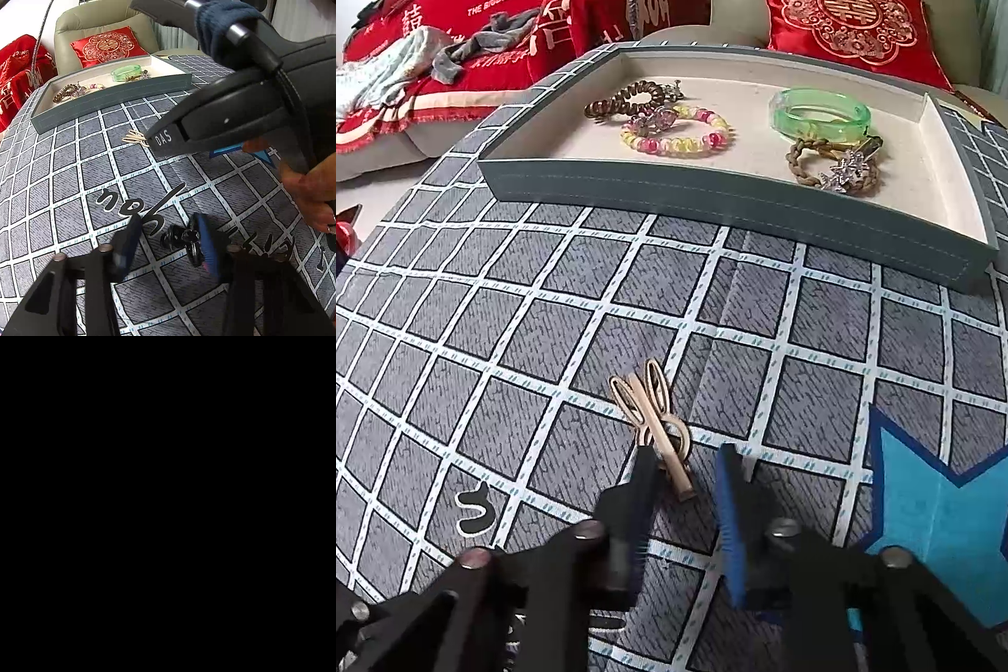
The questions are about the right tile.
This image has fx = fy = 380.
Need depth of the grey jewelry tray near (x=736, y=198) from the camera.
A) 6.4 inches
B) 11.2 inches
A
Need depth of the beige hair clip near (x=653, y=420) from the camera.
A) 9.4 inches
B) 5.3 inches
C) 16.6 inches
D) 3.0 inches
B
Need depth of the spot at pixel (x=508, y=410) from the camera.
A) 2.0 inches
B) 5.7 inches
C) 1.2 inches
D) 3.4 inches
B
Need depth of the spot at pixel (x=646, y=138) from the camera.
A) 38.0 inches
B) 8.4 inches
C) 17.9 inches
B
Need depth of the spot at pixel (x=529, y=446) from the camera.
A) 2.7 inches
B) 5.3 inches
B
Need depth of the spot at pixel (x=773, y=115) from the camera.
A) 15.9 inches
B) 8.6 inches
B
